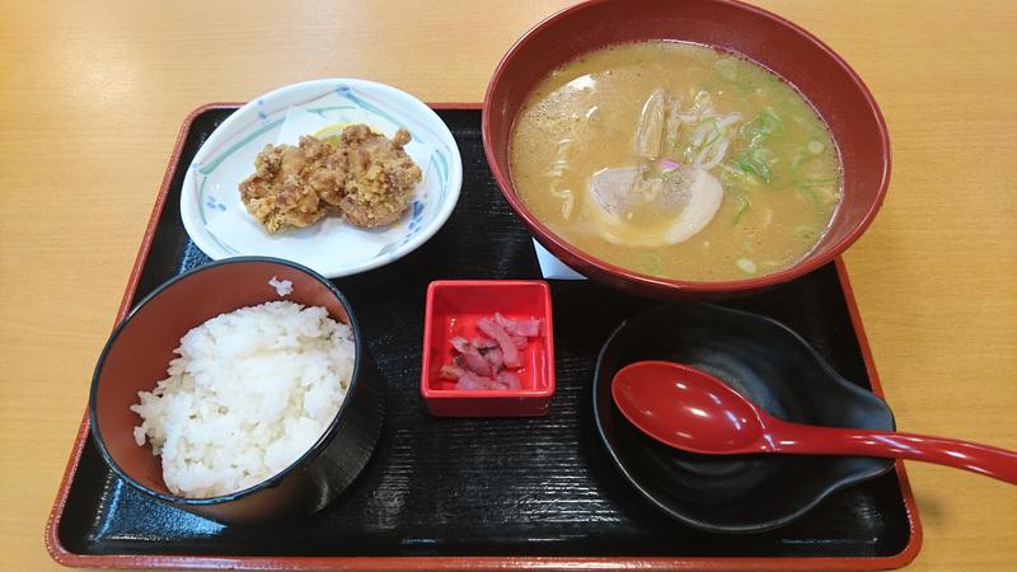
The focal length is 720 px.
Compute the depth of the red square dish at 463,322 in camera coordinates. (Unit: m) 0.367
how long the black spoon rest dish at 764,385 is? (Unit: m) 0.137
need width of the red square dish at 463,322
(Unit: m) 0.064
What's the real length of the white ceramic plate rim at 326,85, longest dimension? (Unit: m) 0.160
